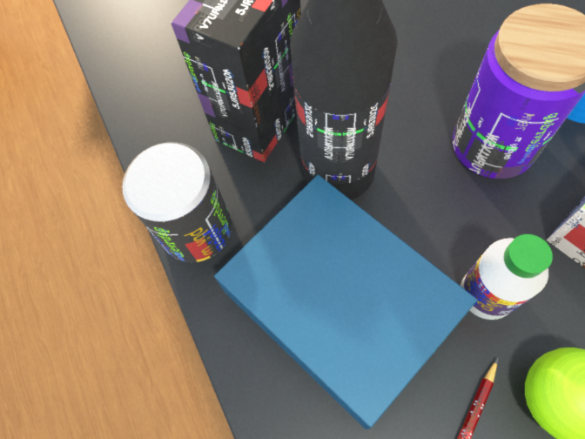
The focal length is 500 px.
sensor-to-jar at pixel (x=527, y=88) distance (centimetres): 39
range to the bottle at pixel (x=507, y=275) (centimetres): 38
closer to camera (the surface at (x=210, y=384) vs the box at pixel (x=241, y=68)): box at pixel (x=241, y=68)
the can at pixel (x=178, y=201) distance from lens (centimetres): 40
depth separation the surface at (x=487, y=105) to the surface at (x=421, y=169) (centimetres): 9
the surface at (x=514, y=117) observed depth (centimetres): 42
